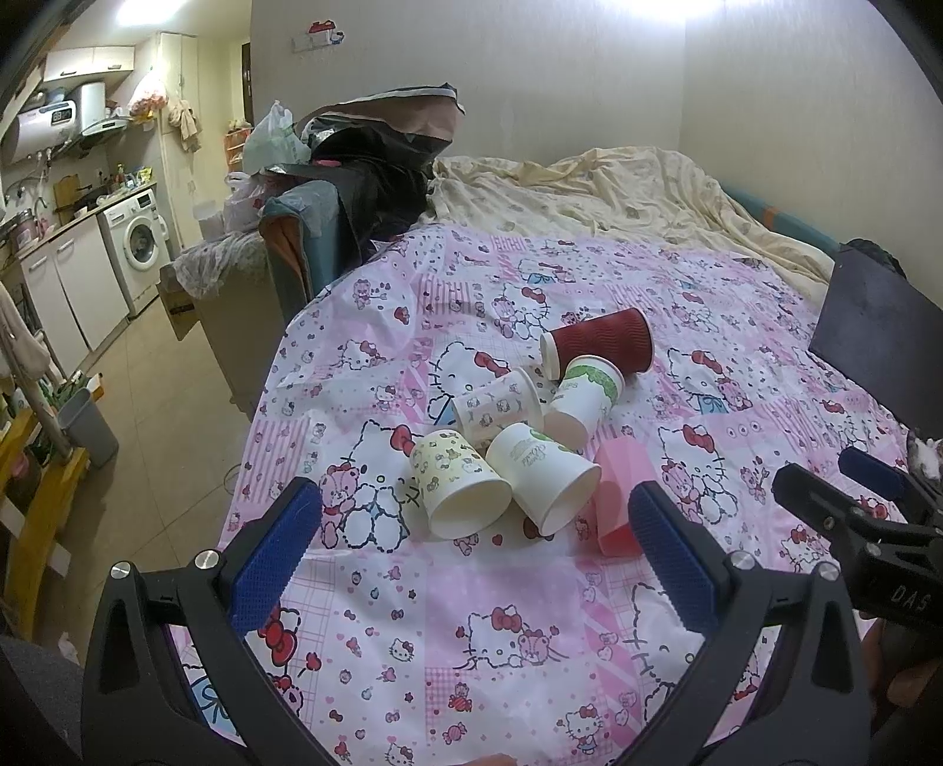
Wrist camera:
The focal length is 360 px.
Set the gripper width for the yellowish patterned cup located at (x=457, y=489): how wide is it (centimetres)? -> 6.0 centimetres
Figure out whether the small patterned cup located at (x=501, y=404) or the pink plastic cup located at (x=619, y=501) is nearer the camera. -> the pink plastic cup
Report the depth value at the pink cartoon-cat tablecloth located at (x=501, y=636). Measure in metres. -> 0.218 metres
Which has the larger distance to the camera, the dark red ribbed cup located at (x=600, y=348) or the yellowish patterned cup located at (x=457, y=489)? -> the dark red ribbed cup
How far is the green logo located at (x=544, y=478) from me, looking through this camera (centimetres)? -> 26.1 centimetres
